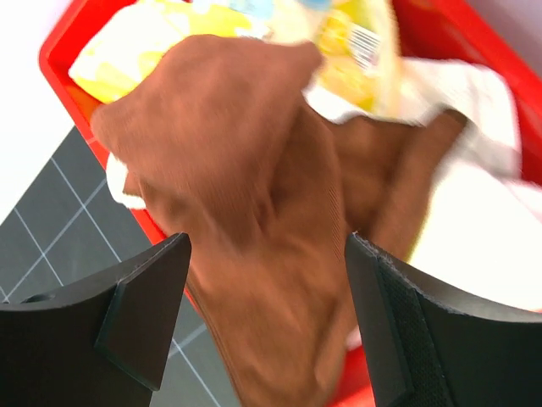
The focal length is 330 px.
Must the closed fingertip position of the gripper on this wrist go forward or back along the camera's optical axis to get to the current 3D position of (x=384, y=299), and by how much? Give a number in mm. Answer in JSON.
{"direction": "back", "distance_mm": 47}

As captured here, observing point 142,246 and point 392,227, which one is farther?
point 142,246

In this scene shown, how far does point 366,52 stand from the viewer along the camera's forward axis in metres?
0.265

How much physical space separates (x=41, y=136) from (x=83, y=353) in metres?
0.459

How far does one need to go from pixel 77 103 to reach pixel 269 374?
29.8 cm

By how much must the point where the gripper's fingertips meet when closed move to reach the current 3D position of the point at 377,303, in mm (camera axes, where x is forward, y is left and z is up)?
(-41, -37, -15)

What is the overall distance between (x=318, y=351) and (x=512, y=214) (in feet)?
0.543

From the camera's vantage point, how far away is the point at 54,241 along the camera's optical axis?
444mm

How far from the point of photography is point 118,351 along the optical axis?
0.083 meters

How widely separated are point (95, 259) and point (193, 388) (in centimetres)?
20.1

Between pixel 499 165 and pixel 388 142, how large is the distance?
71 mm

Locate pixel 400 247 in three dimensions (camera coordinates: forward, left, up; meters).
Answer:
(0.219, -0.085, -0.029)

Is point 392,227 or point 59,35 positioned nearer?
point 392,227

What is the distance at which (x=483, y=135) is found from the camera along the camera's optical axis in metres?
0.212

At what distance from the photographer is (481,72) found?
21.1cm

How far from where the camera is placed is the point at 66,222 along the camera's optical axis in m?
0.435

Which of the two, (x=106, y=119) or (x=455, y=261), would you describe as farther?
(x=455, y=261)

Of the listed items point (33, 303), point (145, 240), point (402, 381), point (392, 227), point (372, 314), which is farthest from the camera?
point (145, 240)

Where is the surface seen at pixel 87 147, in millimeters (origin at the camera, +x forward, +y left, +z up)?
(416, 233, 70)

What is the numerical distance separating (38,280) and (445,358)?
0.540m

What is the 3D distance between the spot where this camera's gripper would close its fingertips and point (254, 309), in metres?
0.127

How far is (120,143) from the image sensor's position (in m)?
0.154

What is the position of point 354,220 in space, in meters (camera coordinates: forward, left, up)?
(0.228, -0.056, -0.012)

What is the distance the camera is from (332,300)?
0.242 meters

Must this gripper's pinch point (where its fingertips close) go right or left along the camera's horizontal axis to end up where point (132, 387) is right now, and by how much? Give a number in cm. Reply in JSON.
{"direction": "left", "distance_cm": 3.7}

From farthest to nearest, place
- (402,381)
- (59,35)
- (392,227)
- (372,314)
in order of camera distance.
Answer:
(59,35) → (392,227) → (372,314) → (402,381)

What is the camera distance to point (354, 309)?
0.770 feet
